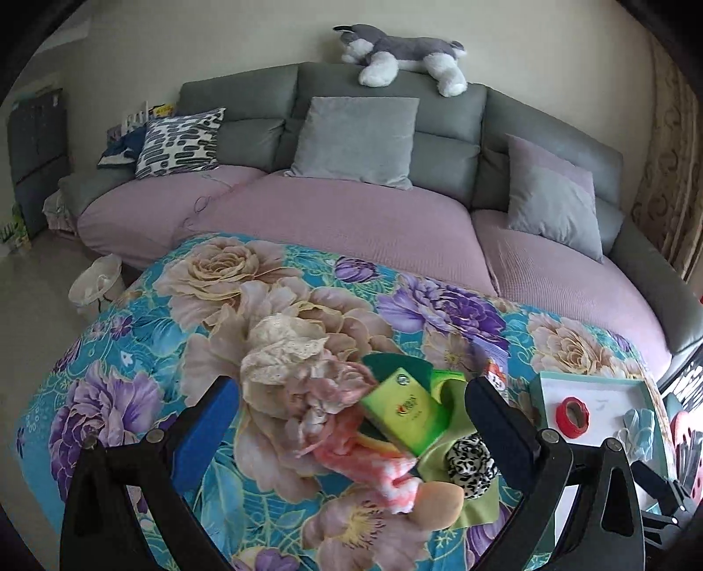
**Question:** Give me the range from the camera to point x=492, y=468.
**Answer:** Around 18.4cm

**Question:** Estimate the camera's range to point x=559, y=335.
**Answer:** Around 36.0cm

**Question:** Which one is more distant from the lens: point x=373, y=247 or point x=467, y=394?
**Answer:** Point x=373, y=247

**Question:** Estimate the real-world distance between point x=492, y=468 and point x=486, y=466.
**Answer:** Around 1.3cm

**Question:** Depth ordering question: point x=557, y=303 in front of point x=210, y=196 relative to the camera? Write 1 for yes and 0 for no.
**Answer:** 1

